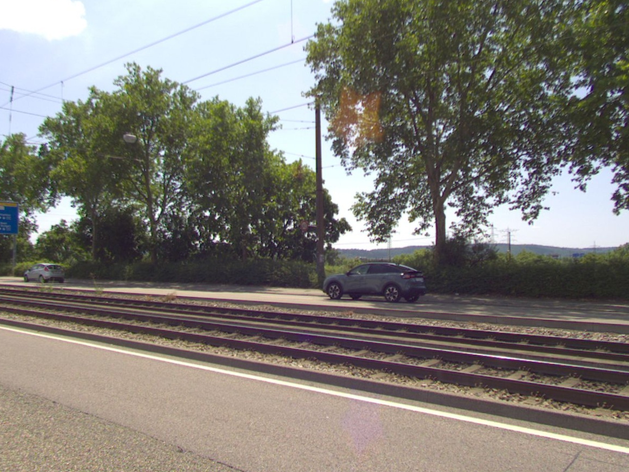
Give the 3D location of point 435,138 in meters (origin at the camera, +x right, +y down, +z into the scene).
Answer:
(6.88, -5.35, 31.08)

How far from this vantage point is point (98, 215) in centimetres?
5066

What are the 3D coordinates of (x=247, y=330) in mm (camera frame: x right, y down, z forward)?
(-1416, 1943, 11364)

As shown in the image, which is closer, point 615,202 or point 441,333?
point 441,333

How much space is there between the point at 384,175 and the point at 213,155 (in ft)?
39.0

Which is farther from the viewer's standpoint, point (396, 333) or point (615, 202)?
point (615, 202)

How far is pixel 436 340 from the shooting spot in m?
10.3

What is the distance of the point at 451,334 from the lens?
1170cm

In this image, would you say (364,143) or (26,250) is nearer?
(364,143)

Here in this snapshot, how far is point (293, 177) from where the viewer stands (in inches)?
1456

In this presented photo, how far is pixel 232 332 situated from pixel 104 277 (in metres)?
37.3

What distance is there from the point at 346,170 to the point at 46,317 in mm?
20004

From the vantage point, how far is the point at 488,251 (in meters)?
27.5

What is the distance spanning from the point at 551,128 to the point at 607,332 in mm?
20125

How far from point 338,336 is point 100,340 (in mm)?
4451

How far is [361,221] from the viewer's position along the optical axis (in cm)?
3233

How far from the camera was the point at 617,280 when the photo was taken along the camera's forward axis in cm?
2244

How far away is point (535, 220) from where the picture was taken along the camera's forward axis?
27.1m

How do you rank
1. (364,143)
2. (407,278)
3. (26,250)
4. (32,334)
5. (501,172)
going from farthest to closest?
(26,250)
(364,143)
(501,172)
(407,278)
(32,334)

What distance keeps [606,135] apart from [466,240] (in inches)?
309

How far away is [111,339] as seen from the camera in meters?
9.52

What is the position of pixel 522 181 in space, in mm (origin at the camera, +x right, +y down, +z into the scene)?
(10170, -2580, 26829)

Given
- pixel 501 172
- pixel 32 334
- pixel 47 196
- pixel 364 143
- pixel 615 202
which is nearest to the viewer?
pixel 32 334
